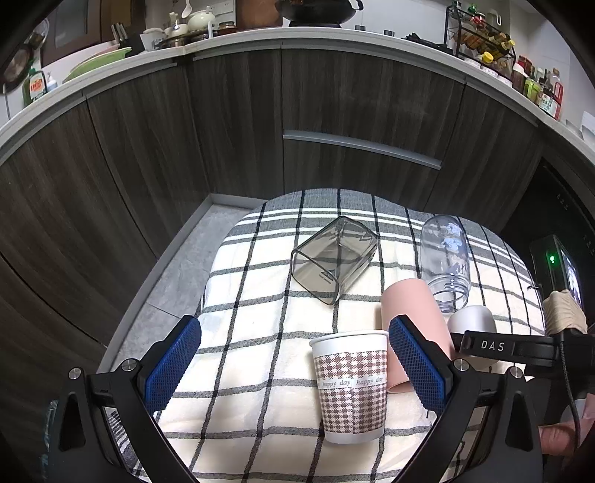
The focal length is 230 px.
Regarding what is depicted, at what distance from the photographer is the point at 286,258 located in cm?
30.3

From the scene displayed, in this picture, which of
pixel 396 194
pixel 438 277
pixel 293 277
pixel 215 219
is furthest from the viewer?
pixel 215 219

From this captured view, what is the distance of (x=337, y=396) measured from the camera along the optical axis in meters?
0.148

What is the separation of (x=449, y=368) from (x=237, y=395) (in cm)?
19.5

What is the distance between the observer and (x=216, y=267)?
29.3 centimetres

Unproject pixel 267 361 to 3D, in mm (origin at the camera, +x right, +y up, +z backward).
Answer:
(-28, -111, -212)

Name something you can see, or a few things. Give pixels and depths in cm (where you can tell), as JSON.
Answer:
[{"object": "smoky square container", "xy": [335, 260], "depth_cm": 23.3}, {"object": "pink cup", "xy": [413, 316]}, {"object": "houndstooth paper cup", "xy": [351, 383], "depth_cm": 14.8}]

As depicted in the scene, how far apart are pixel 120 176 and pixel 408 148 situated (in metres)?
0.941

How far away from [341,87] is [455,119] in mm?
393

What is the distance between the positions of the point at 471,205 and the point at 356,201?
709mm

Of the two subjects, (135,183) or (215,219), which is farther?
(215,219)

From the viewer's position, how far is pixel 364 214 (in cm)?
36.4

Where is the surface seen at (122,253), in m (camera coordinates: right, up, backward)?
(-0.561, -0.003, -0.593)

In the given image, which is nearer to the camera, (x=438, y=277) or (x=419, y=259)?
(x=438, y=277)

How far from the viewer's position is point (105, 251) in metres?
0.514

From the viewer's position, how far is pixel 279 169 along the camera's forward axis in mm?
877

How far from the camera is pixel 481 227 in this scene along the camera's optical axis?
1.161ft

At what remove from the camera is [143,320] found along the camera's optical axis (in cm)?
71.4
